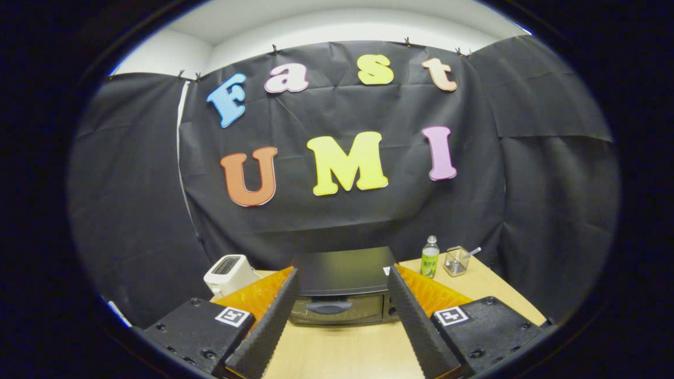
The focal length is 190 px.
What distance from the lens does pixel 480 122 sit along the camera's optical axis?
798 millimetres

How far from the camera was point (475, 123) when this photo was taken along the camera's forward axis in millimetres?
803

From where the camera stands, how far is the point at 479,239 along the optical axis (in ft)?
2.75

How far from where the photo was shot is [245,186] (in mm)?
824

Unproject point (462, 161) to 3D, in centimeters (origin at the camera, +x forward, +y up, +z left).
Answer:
(82.6, 18.2, -66.9)

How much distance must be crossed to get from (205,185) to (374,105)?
983mm

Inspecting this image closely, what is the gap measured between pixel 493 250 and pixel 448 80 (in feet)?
4.28

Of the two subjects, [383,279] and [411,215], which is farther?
[411,215]

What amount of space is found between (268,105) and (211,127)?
367mm

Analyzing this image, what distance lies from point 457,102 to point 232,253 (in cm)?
158.1

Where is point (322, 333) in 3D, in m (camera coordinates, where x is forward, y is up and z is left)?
(0.370, -0.467, 0.050)

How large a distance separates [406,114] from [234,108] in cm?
91.4

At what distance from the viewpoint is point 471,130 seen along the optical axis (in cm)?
81.0

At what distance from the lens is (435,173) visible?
825 millimetres

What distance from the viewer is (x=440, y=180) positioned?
0.83 meters

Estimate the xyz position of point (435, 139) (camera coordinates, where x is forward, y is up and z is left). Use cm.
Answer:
(82.0, 29.8, -49.3)

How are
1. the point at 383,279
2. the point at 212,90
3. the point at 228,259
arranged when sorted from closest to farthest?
the point at 383,279
the point at 228,259
the point at 212,90

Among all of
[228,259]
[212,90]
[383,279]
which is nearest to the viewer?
[383,279]

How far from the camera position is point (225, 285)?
0.43 metres

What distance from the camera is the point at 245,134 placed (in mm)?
823

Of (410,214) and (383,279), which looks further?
(410,214)

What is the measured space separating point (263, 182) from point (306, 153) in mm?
257

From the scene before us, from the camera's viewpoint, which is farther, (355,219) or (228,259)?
(355,219)
